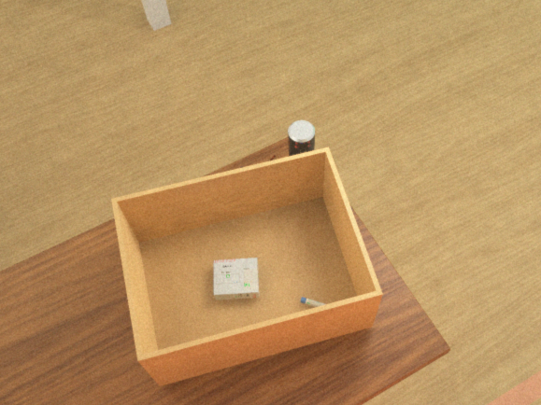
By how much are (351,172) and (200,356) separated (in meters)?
1.471

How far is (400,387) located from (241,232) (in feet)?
3.355

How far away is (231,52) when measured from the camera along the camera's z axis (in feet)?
8.897

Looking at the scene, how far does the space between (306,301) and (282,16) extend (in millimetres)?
1930

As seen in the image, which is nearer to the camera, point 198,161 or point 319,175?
point 319,175

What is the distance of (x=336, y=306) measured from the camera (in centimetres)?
99.7

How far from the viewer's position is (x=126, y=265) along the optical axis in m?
1.049

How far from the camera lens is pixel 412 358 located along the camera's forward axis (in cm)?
111.8

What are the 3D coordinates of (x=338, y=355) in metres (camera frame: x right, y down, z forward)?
(0.124, 0.279, 1.128)

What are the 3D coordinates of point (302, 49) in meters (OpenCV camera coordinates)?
(0.138, -0.659, 2.704)

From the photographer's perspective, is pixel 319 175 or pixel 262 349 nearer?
pixel 262 349

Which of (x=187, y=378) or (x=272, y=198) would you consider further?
(x=272, y=198)

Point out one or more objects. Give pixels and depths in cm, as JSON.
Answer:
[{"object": "box", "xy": [235, 279], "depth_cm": 117.7}]

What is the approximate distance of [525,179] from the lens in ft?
7.680

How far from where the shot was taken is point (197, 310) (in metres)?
1.181

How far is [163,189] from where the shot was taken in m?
1.118

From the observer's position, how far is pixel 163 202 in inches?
45.39

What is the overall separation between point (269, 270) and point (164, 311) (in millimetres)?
212
